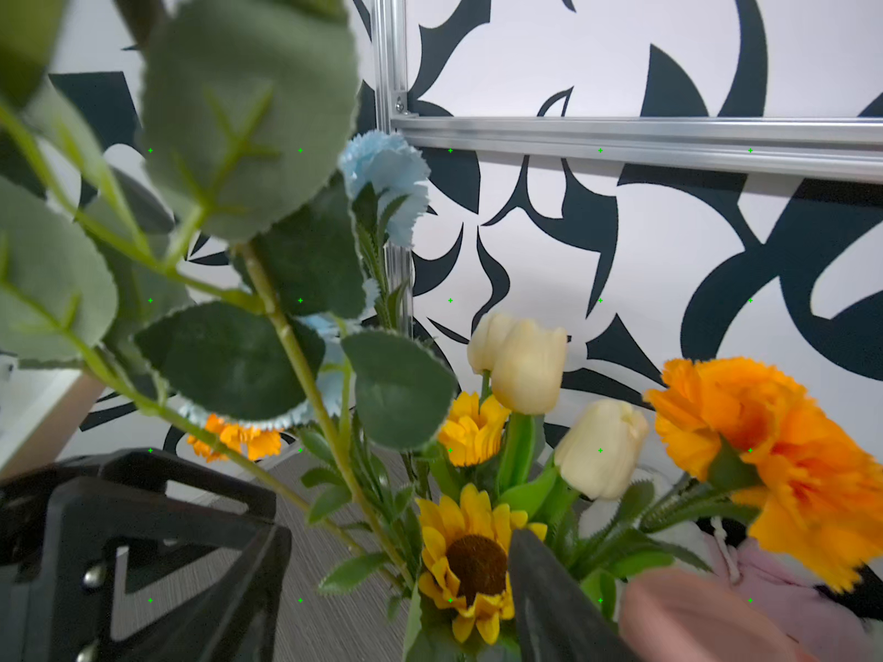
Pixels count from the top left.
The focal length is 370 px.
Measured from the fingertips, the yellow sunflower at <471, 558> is 11.3 cm away.
